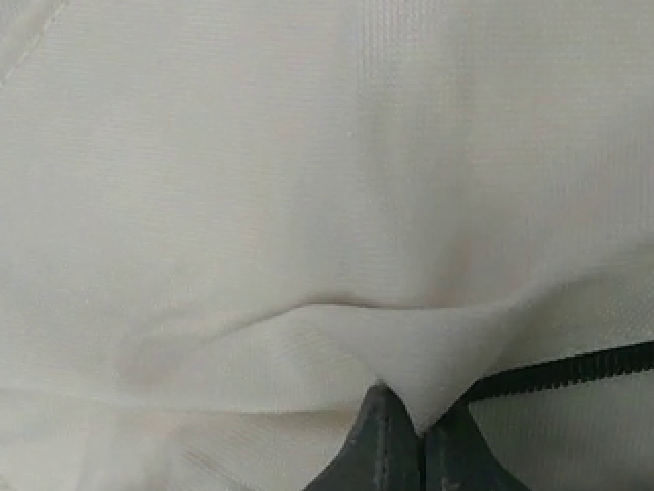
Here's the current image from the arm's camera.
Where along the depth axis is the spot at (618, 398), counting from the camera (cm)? 13.6 cm
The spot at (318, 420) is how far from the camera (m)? 0.155 m
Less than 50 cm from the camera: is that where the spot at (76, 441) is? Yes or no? yes
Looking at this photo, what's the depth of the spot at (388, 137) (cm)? 14.3 cm
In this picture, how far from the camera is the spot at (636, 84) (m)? 0.130 m
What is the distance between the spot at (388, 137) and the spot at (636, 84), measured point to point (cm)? 4.3 cm
